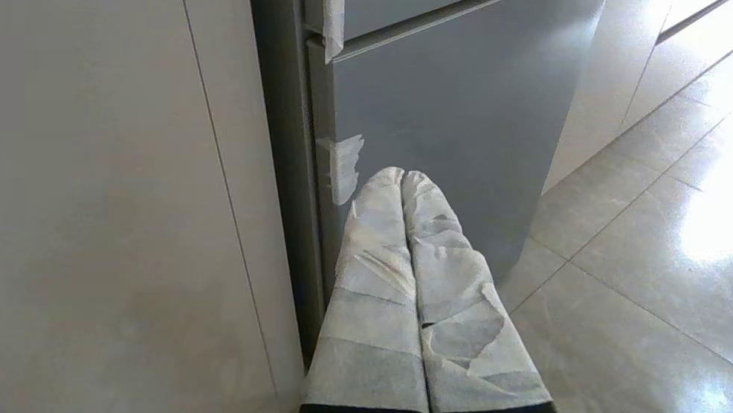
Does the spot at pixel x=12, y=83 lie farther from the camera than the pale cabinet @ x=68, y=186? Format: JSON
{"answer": false}
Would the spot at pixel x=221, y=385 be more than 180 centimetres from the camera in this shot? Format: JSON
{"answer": false}
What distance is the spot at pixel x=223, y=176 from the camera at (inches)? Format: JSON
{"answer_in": 23.0}
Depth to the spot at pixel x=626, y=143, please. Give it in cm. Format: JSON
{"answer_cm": 171.8}
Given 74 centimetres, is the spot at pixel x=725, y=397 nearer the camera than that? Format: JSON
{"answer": false}
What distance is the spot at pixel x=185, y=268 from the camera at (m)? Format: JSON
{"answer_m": 0.609}
